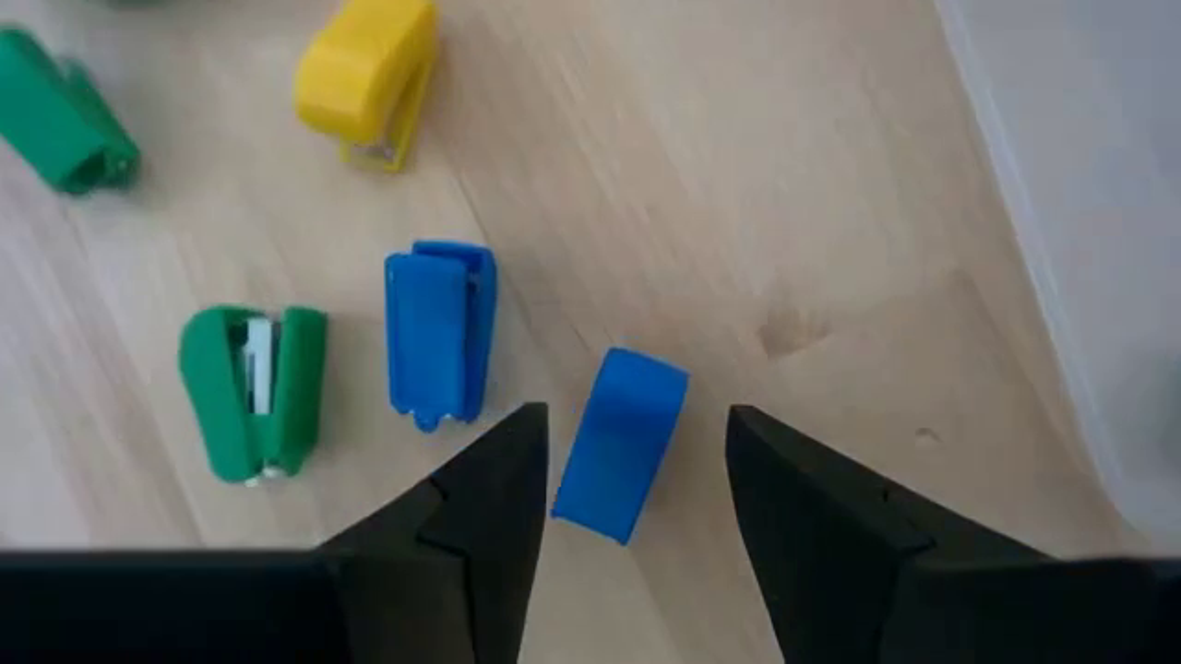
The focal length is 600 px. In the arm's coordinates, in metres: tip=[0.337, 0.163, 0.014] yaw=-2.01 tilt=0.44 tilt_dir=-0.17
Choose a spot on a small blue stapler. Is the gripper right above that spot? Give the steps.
Small blue stapler: at (620, 441)
Spot straight below the gripper: (649, 430)
Error right in the image ≈ -0.005 m
Error up in the image ≈ -0.003 m
Image right, in the arm's axes = (cos(yaw), sin(yaw)) = (cos(-2.01), sin(-2.01)) = (-0.425, -0.905)
Image up, in the arm's axes = (-sin(yaw), cos(yaw)) = (0.905, -0.425)
Move = error right × image right + error up × image up = -0.005 × (-0.425, -0.905) + (-0.003) × (0.905, -0.425) = (-0.001, 0.006) m
Target = tip + move = (0.337, 0.163) + (-0.001, 0.006) = (0.336, 0.169) m
Length of the move = √((-0.001)² + 0.006²) = 0.006 m
Lined up (within 0.02 m)? 0.006 < 0.02, so yes
